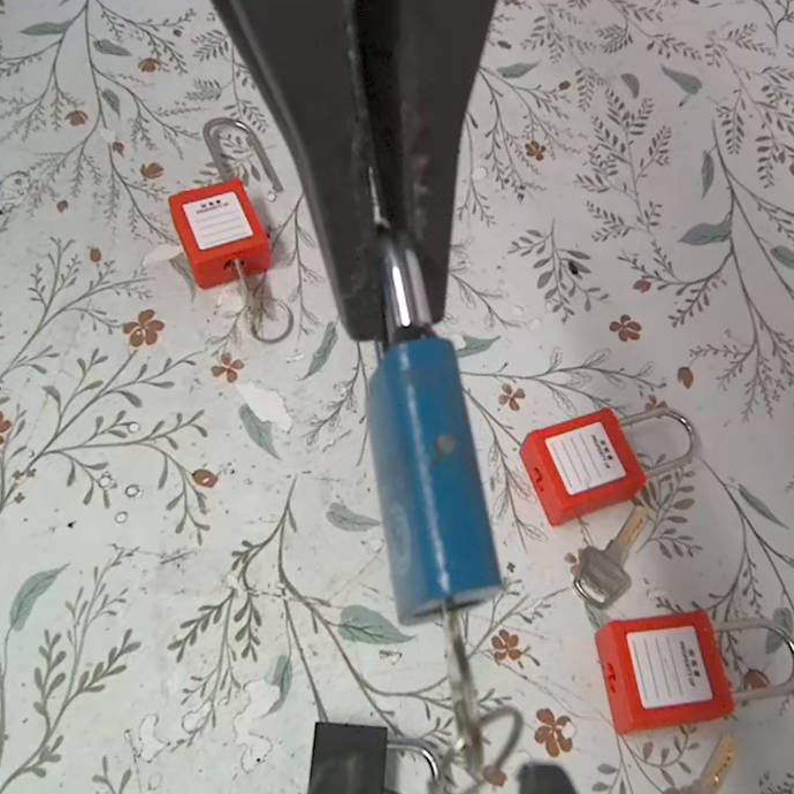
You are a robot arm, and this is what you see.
Q1. If a point cloud filter discards everything beyond a cutoff distance, which of the blue padlock at (x=433, y=505) or the key at (x=602, y=567) could survive while the other is cut?
(A) the key
(B) the blue padlock
A1. (B)

Q2. A laser rangefinder at the camera fires one pulse that strikes both the blue padlock at (x=433, y=505) and the red padlock at (x=663, y=663). Does the reflection off the blue padlock at (x=433, y=505) come back earlier?
(A) yes
(B) no
A2. (A)

Q3. If the key at (x=602, y=567) drifted to the left in the image and the blue padlock at (x=433, y=505) didn't move, would the two get closer horizontally?
(A) no
(B) yes
A3. (B)

Q4. To wedge a folded napkin into the gap between the red padlock at (x=663, y=663) and the blue padlock at (x=433, y=505), which side of the red padlock at (x=663, y=663) should it go against, from the camera's view: left or right?
(A) left
(B) right
A4. (A)

